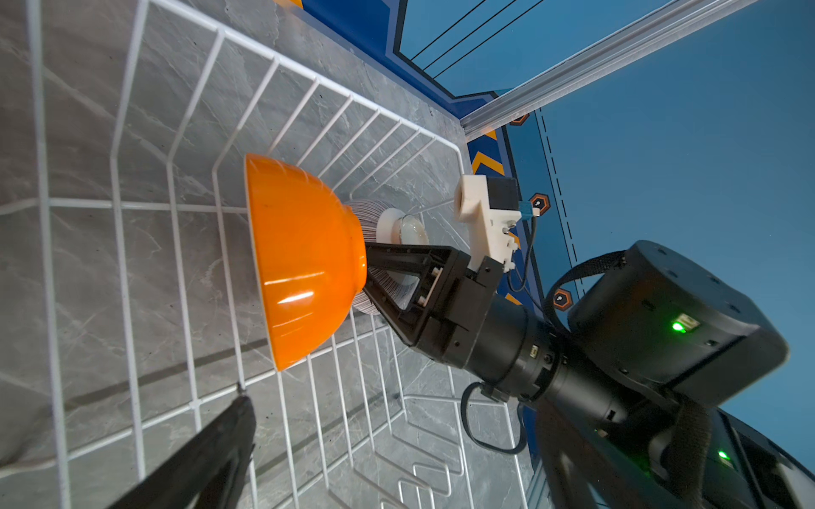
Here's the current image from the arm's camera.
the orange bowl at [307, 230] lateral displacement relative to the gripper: 4.2 centimeters to the left
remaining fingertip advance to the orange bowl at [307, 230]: 6.7 centimeters
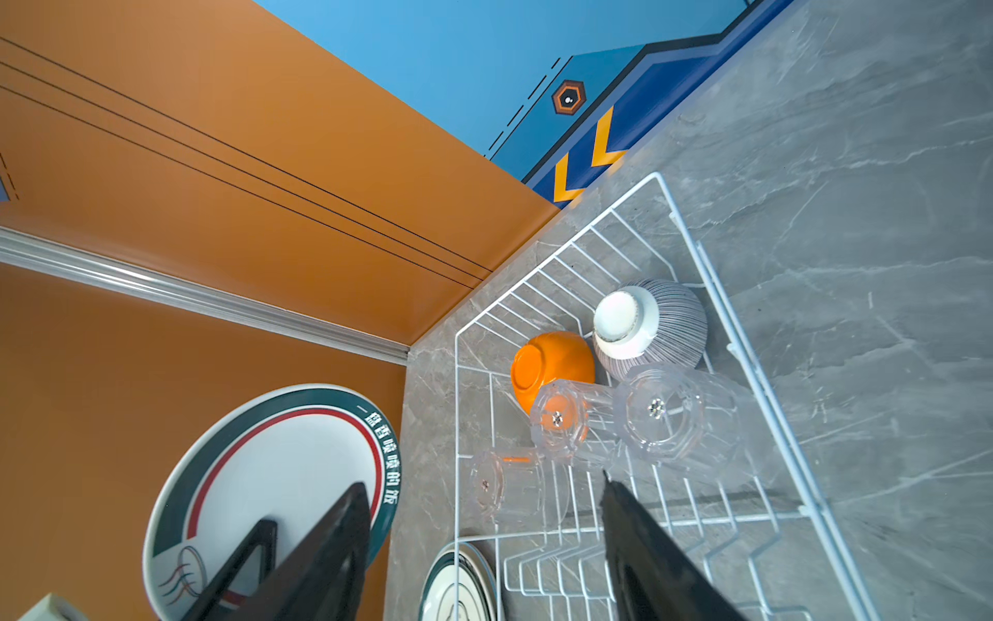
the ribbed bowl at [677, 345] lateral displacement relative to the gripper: 17.2 centimeters to the right
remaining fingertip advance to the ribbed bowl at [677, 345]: 19.2 centimeters
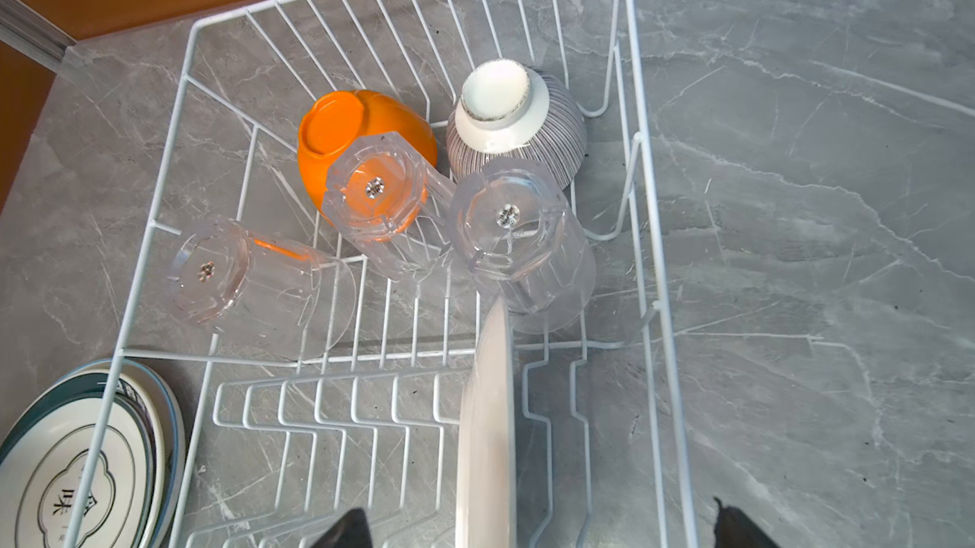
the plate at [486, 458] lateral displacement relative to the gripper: 1.8 centimeters to the left
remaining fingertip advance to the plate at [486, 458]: 3.7 centimeters
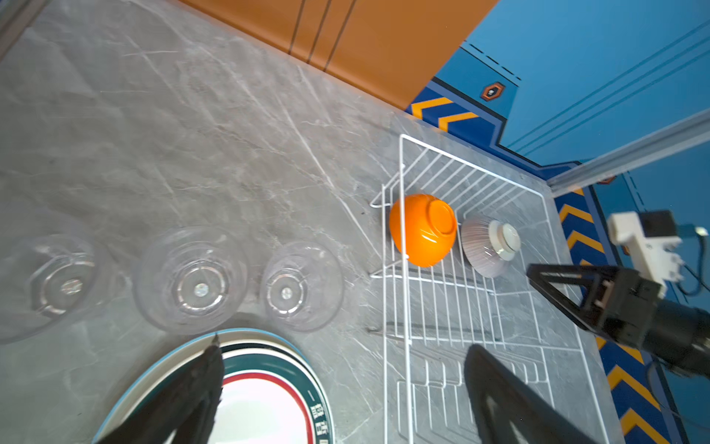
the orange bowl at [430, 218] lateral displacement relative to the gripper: 12.7 centimeters to the right
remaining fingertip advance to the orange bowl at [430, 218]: 26.2 centimeters
